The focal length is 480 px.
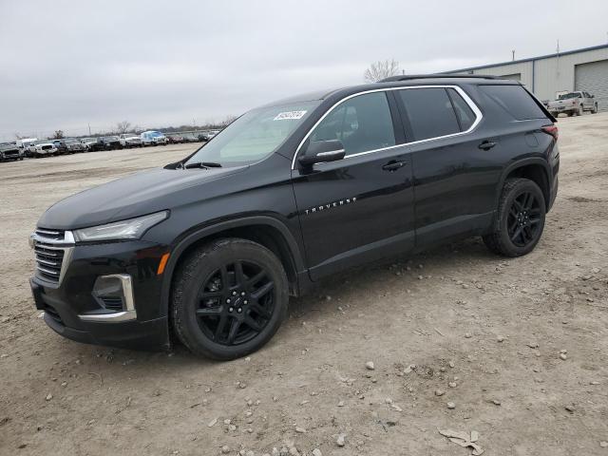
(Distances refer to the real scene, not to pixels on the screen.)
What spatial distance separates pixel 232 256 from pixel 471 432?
1720mm

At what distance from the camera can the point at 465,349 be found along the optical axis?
10.4 feet

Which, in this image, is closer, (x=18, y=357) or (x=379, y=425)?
(x=379, y=425)

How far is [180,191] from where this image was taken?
3.07 meters

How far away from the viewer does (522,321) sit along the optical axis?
3.49m

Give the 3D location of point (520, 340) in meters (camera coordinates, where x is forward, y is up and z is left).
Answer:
(3.22, -0.76, -1.45)

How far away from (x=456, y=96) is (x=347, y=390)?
3.00m

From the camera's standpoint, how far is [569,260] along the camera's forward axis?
4590 millimetres

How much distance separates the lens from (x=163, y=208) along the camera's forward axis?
2.97 metres

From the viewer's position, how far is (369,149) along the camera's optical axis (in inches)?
151

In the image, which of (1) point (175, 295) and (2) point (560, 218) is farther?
(2) point (560, 218)

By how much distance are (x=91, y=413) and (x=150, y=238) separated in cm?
109

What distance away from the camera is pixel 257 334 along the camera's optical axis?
3.32m

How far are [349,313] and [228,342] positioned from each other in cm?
111

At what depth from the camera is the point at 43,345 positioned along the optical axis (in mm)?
3762

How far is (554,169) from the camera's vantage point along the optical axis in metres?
5.07

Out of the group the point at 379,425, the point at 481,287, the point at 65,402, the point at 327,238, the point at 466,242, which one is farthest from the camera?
the point at 466,242

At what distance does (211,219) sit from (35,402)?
158 cm

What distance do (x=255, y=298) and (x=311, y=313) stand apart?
0.83 m

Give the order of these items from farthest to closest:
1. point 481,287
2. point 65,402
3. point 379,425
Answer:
point 481,287 > point 65,402 > point 379,425

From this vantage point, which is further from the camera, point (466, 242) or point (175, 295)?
point (466, 242)

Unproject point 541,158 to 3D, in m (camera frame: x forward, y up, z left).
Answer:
(4.88, 0.71, -2.42)

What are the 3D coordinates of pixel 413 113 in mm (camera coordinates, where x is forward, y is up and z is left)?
(4137, 987, -946)
